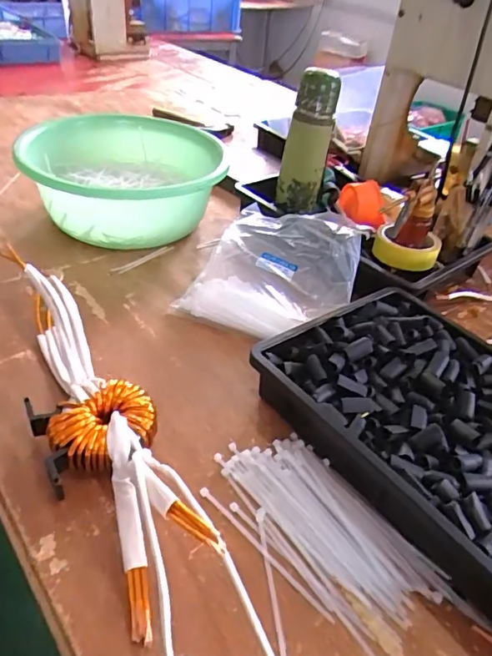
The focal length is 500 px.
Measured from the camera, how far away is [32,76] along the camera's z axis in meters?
1.506

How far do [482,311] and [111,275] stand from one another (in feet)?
1.754

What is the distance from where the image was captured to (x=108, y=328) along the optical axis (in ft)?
2.024

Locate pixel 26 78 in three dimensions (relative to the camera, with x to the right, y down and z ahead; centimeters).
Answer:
(-65.6, -74.3, 149.1)

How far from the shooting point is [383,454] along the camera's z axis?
0.440 meters

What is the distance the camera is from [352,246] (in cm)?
67.3

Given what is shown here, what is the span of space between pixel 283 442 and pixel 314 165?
0.462 metres

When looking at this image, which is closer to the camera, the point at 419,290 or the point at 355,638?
the point at 355,638

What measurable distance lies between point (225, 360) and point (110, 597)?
0.286 meters

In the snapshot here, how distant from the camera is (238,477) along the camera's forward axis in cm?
46.2

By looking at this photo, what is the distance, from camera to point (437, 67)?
83.7 cm

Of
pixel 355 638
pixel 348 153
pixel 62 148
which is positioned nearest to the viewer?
pixel 355 638

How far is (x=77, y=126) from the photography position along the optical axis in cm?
83.2

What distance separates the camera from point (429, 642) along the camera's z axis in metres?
0.371

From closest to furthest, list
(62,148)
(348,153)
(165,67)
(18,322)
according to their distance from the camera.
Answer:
(18,322)
(62,148)
(348,153)
(165,67)

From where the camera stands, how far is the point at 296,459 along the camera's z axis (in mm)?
480

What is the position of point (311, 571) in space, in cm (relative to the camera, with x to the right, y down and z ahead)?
(5.3, 19.6, 40.3)

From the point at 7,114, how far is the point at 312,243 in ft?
2.784

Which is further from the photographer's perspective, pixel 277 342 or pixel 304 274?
pixel 304 274

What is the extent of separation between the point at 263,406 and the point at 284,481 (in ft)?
0.323

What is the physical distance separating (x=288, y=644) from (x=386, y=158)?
0.909m

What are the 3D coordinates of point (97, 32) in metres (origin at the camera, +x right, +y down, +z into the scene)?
(-0.508, -1.011, 1.712)

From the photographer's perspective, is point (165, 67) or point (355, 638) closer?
point (355, 638)
